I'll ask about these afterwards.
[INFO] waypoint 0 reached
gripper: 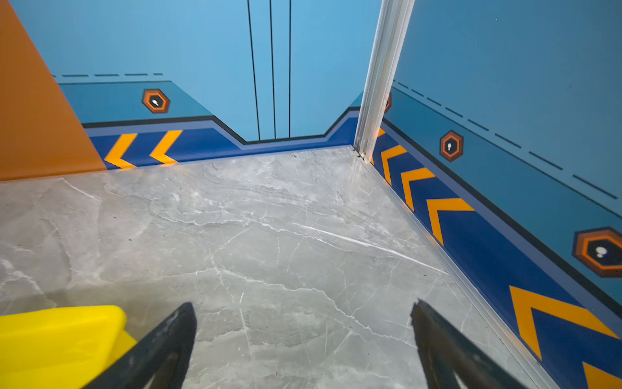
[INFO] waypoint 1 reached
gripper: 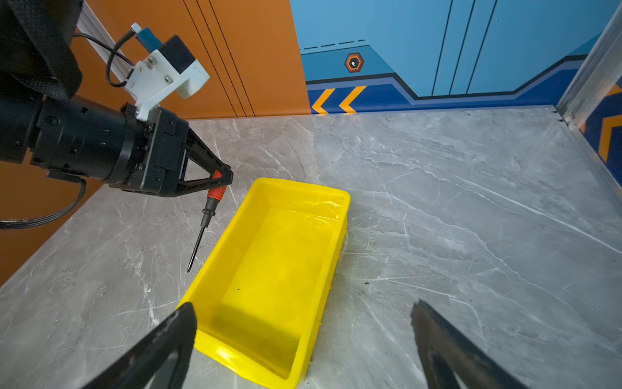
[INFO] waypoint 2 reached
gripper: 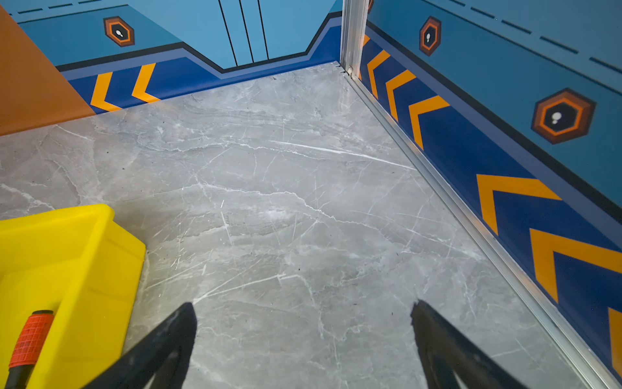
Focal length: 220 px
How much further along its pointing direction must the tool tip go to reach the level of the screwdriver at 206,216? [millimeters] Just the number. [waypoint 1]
156
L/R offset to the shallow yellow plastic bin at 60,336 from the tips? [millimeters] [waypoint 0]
left: 193
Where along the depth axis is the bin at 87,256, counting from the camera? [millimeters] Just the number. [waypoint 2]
185
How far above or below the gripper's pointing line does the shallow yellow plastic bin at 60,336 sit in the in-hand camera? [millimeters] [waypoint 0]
down: 91
